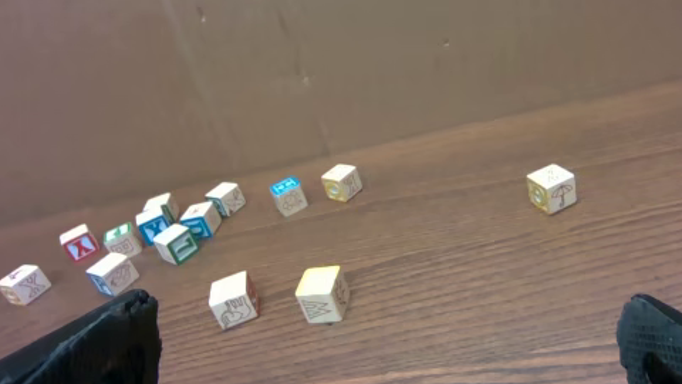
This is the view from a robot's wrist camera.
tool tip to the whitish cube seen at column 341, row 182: 16.5 inches
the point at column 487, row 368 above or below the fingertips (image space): below
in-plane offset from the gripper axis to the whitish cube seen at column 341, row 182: 2.6 inches left, 6.9 inches down
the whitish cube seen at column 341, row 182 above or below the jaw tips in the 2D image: above
